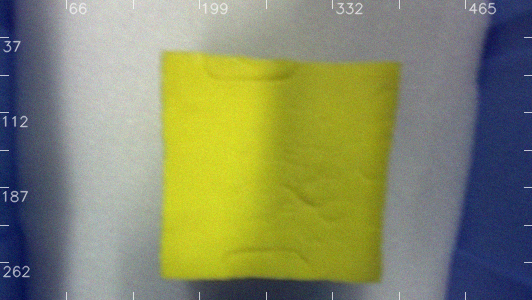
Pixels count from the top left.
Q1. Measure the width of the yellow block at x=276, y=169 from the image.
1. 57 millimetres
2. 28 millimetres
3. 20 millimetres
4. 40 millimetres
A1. 1

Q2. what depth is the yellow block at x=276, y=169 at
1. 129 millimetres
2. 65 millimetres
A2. 1

